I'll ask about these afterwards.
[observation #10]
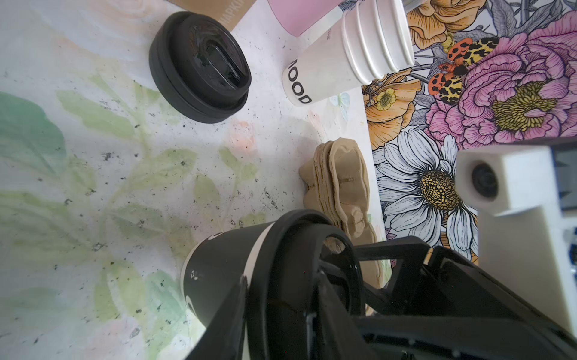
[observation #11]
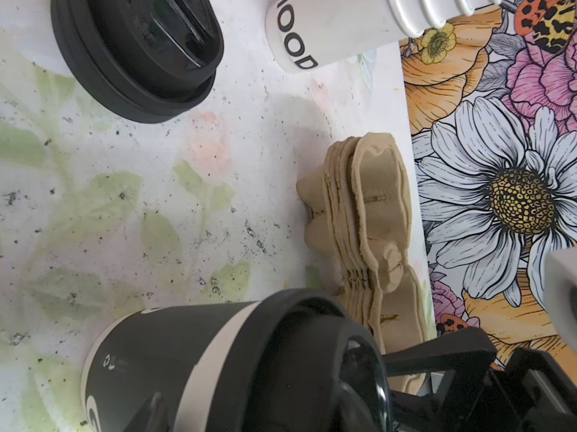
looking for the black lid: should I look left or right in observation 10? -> left
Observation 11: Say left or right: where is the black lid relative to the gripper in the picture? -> left
